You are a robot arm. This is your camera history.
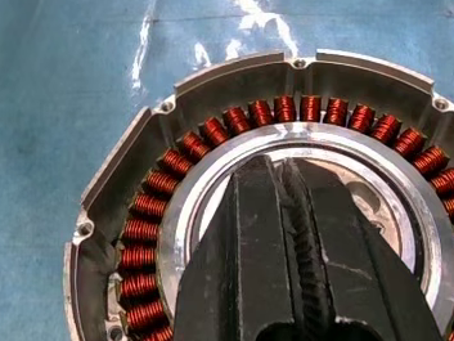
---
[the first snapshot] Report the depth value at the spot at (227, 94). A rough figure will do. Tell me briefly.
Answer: Estimated at 5 inches.
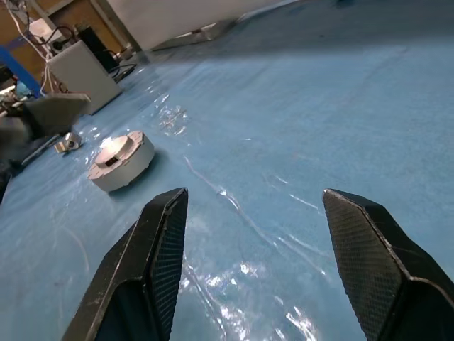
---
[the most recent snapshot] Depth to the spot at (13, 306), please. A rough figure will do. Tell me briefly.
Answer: About 11 inches.
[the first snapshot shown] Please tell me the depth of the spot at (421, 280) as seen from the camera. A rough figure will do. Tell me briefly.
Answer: Maybe 4 inches.
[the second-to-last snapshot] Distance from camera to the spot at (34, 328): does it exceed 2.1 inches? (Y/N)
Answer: Y.
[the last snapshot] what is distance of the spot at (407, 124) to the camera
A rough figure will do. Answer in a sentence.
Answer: It's 7 inches away.
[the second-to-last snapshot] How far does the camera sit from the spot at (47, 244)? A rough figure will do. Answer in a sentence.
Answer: The spot at (47, 244) sits about 5 inches away.
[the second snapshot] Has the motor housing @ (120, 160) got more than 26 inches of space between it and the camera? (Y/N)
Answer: N.
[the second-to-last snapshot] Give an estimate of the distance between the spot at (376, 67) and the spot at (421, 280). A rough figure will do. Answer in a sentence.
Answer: That's roughly 2 inches.
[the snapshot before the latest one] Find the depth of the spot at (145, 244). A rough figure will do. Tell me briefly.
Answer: Depth: 4 inches.
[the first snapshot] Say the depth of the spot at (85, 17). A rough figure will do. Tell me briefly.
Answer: Around 7 inches.
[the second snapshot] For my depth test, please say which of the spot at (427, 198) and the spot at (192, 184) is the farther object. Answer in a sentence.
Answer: The spot at (192, 184) is the farther one.
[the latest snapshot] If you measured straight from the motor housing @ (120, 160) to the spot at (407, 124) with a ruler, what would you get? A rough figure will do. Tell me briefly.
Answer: About 11 inches.
